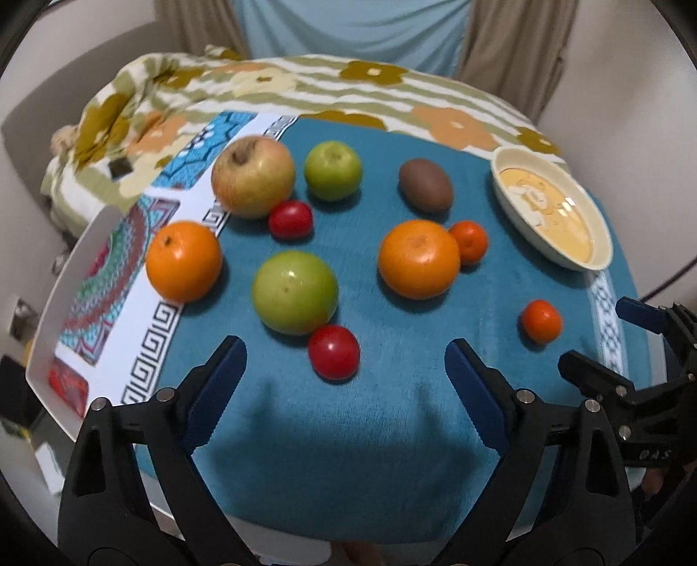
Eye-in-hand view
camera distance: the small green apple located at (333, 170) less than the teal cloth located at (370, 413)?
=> nope
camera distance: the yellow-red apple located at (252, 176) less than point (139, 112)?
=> yep
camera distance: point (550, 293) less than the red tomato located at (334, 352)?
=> nope
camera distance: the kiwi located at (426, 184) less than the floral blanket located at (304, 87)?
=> yep
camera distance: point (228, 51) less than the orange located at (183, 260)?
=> nope
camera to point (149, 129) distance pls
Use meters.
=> 0.646m
